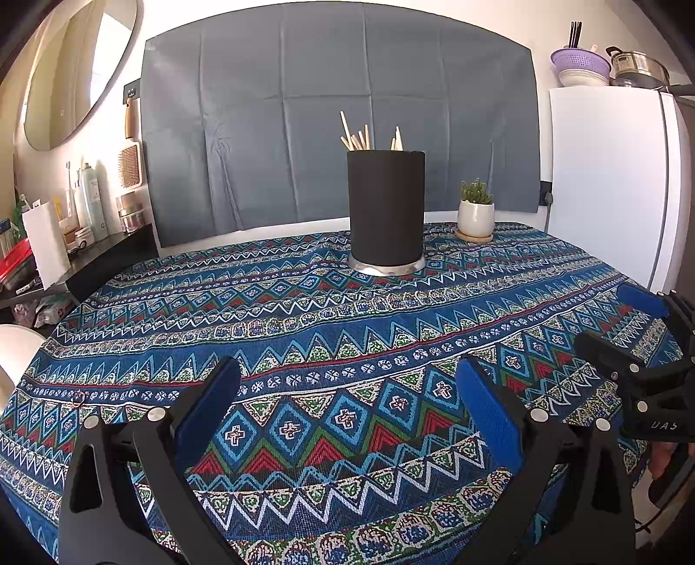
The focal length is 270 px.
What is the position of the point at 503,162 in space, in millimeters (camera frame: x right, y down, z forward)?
(468, -359, 641)

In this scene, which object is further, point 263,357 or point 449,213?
point 449,213

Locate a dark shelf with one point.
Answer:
(109, 248)

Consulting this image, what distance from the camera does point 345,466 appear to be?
4.96 inches

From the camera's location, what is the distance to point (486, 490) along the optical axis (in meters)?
0.098

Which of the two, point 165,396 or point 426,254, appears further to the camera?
point 426,254

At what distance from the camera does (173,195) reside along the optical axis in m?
0.544

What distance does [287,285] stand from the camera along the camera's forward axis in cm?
34.0

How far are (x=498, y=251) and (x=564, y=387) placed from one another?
0.324 metres

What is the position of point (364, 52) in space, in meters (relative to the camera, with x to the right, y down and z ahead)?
(0.044, -0.558, 0.469)

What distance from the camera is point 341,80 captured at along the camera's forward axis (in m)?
0.496

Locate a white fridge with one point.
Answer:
[617, 183]

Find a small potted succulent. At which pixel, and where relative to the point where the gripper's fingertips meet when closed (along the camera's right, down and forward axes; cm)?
(476, 213), offset (24.6, -16.6, 32.4)

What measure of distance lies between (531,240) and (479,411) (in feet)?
1.849

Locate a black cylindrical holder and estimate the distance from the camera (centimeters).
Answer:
(385,210), 32.4 centimeters

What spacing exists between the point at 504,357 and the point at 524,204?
0.754 metres

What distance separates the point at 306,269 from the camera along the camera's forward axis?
0.387 m

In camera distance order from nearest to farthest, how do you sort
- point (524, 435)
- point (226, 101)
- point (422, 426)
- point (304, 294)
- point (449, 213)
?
point (524, 435) → point (422, 426) → point (304, 294) → point (226, 101) → point (449, 213)

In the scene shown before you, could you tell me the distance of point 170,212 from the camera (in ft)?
1.838

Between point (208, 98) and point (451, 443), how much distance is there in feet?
2.413

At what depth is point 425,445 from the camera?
0.135 metres

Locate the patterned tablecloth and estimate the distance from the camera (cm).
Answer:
(304, 330), 24.9 cm
